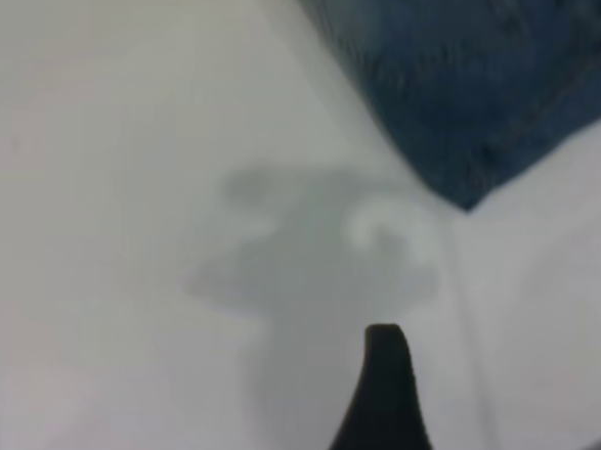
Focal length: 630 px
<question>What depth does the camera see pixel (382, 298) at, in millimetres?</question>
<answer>415 mm</answer>
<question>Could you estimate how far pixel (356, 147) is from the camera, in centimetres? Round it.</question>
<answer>43 cm</answer>
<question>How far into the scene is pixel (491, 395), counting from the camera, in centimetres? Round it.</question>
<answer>41 cm</answer>
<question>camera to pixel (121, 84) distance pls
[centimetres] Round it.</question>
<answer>43 cm</answer>
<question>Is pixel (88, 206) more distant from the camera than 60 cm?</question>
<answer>no</answer>
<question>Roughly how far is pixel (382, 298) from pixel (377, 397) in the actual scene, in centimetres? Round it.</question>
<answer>32 cm</answer>
